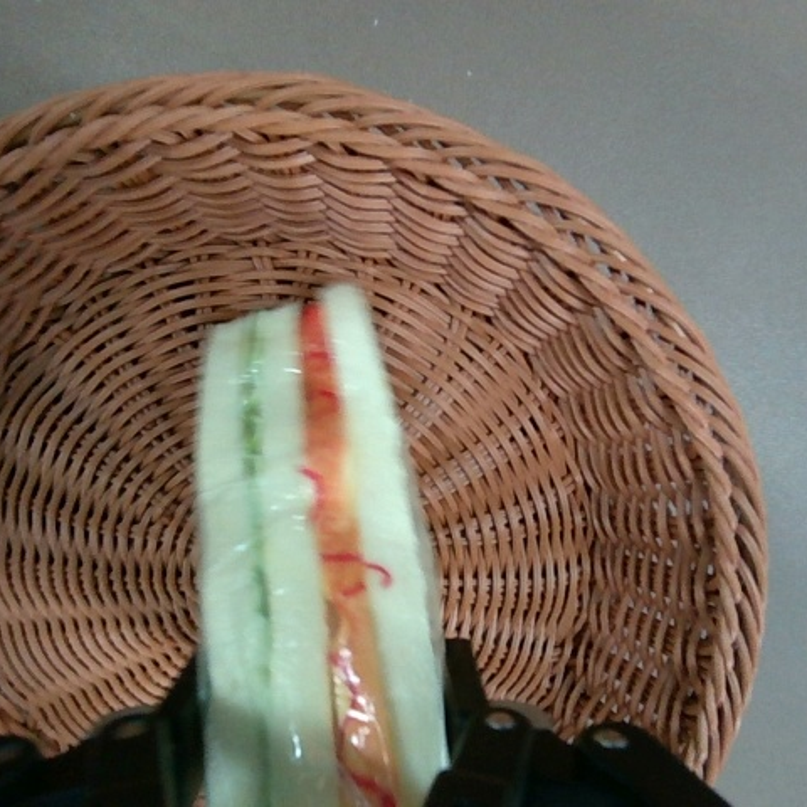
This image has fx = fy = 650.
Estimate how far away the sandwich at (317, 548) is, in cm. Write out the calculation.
Real span ≈ 5.2 cm
Edge pixels: (203, 554), (430, 543)
Span in pixels = sqrt((430 - 203)^2 + (554 - 543)^2) = 227 px
Distance = focal length * real span / span in pixels = 650 * 5.2 / 227 = 14.9 cm
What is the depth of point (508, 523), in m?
0.221
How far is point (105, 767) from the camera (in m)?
0.098
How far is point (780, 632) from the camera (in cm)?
25.4
